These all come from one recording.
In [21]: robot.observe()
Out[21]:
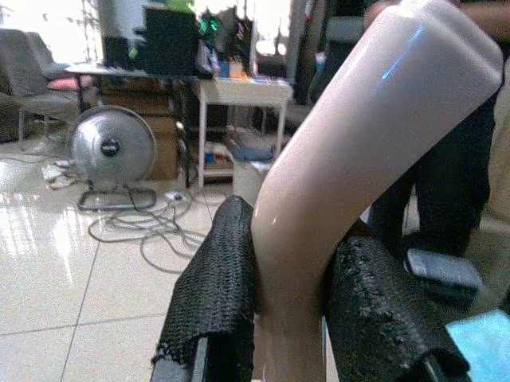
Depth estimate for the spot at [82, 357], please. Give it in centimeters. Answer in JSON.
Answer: {"answer_cm": 90}
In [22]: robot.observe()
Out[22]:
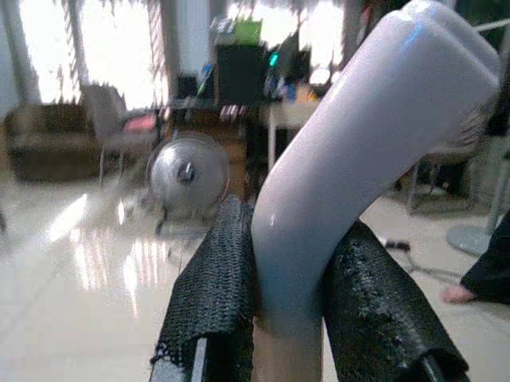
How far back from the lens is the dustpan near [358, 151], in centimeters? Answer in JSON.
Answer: {"answer_cm": 7}
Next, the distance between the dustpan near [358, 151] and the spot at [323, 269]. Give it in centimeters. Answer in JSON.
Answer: {"answer_cm": 3}
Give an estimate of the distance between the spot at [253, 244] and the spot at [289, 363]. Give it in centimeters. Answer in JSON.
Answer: {"answer_cm": 4}
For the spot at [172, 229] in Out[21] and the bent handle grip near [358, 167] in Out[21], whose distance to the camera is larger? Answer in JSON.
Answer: {"answer": "spot at [172, 229] in Out[21]"}
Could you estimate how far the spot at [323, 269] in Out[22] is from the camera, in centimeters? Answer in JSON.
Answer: {"answer_cm": 7}
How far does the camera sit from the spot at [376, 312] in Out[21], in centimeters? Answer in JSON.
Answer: {"answer_cm": 6}
